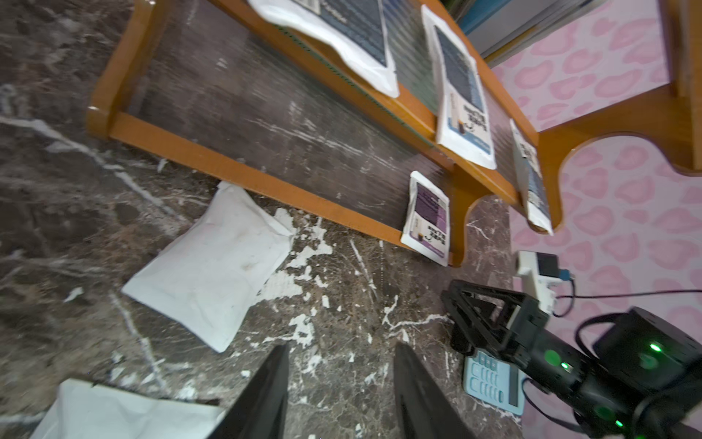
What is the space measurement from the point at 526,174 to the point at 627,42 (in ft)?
1.57

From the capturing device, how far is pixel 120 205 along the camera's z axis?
197 millimetres

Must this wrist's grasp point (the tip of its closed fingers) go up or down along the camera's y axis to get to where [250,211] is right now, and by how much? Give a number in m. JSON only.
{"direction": "up", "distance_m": 0.058}

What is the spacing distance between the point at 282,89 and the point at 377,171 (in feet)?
0.56

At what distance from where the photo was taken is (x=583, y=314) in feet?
1.90

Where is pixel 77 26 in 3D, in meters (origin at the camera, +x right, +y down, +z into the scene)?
(-0.214, -0.146, 0.198)

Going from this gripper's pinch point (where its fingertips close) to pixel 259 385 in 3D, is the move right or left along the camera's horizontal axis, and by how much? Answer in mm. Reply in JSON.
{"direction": "left", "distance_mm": 25}

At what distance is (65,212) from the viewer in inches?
7.00

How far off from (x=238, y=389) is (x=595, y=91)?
88.1 centimetres

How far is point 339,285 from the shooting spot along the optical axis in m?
0.31

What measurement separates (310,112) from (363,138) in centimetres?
9.0

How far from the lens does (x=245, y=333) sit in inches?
9.30

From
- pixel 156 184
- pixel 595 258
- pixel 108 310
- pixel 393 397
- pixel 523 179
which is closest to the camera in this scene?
pixel 108 310

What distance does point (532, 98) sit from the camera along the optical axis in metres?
0.62

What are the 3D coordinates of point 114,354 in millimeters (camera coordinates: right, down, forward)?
(-169, 94, 181)

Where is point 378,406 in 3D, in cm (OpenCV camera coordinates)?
(4.5, 22.5, 31.4)

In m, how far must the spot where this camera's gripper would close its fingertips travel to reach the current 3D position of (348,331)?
0.23

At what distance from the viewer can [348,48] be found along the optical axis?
134 mm

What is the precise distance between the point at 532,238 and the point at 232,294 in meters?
0.80

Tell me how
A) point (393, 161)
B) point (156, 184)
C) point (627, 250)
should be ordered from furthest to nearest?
point (627, 250), point (393, 161), point (156, 184)

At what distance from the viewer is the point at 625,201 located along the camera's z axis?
578mm

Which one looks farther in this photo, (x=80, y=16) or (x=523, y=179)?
(x=523, y=179)

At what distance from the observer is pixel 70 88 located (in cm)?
19.0

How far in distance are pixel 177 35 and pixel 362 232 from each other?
0.935 ft

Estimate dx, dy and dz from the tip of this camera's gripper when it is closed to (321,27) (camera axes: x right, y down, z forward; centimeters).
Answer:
(-1.1, -14.0, 2.7)

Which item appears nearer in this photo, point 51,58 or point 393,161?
point 51,58

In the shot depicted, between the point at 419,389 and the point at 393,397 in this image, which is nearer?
the point at 419,389
